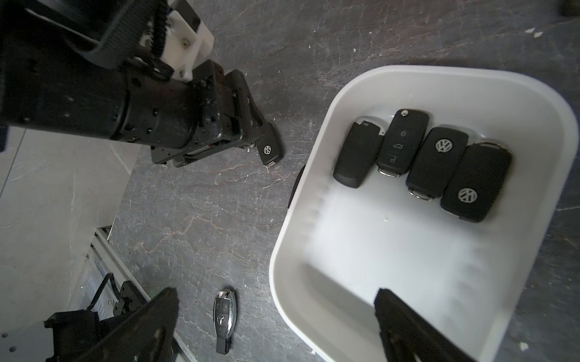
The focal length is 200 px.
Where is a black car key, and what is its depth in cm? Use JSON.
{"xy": [476, 182], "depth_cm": 17.5}
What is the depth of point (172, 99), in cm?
15.3
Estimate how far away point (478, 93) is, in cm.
15.9
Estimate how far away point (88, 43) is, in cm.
9.6
